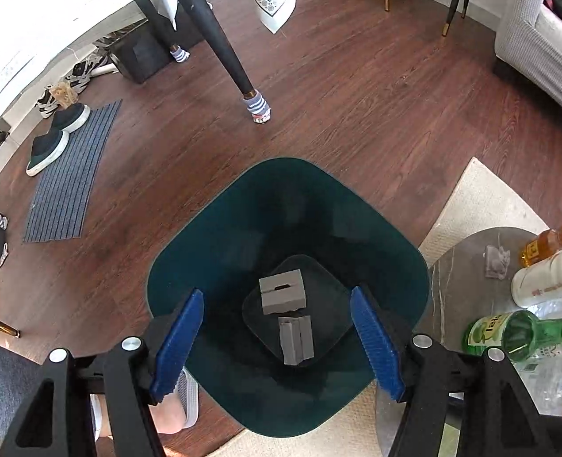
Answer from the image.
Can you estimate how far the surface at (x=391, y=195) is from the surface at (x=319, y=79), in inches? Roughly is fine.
Close to 17 inches.
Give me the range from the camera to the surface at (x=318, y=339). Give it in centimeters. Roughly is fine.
Maybe 45 centimeters.
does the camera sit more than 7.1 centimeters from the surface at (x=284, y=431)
Yes.
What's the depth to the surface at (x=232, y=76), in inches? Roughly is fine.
The surface at (x=232, y=76) sits about 21 inches away.
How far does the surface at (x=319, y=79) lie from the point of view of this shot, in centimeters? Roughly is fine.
It's 71 centimeters away.
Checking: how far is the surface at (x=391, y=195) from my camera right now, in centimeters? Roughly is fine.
Estimated at 55 centimeters.
